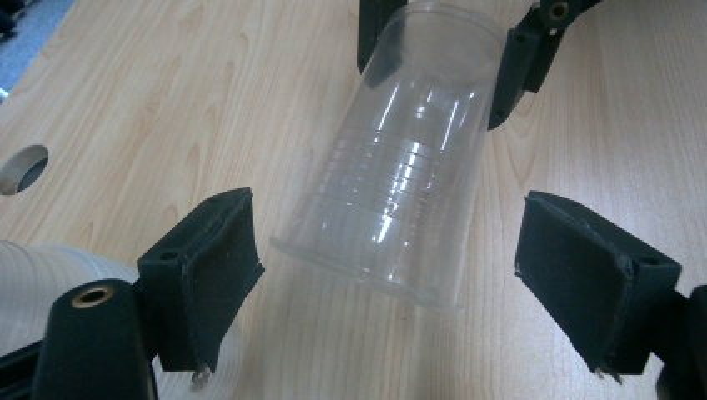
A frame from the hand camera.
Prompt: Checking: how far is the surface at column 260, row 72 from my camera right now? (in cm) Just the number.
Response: 29

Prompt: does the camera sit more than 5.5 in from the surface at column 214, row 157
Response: yes

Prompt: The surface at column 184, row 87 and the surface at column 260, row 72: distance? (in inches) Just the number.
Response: 3

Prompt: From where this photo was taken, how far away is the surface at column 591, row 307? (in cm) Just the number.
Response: 7

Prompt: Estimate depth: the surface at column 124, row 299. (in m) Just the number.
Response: 0.06

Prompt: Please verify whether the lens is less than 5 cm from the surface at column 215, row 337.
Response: no

